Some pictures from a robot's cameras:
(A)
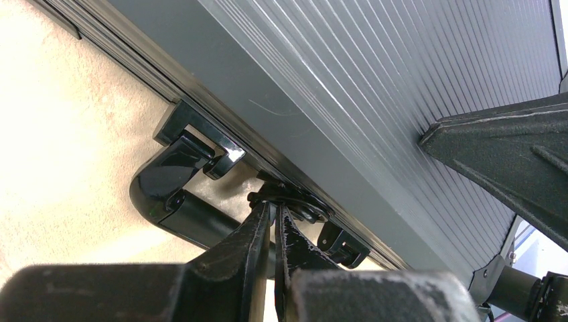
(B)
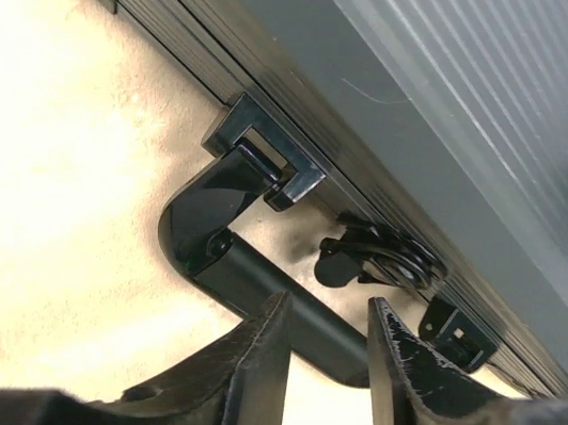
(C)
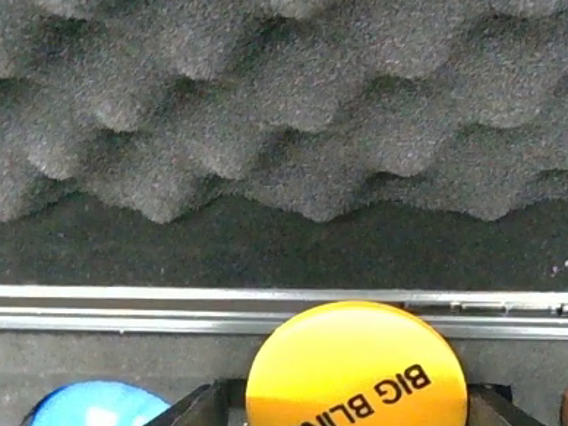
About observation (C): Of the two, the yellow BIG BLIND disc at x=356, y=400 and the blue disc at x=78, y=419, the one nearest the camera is the yellow BIG BLIND disc.
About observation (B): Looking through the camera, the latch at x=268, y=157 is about 6 in away.
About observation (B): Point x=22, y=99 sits 6 in from the camera.
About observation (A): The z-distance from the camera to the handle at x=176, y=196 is 6 in.
